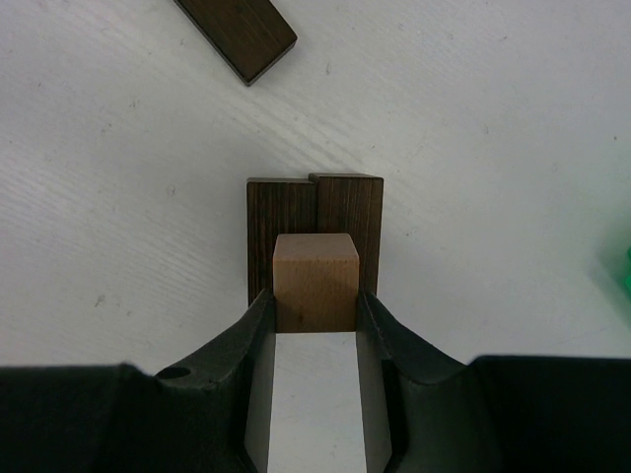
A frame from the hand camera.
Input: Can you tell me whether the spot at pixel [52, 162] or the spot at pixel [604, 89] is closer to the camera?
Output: The spot at pixel [52, 162]
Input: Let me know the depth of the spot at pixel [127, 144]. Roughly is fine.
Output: 175 mm
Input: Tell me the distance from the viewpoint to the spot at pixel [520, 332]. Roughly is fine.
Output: 235 mm
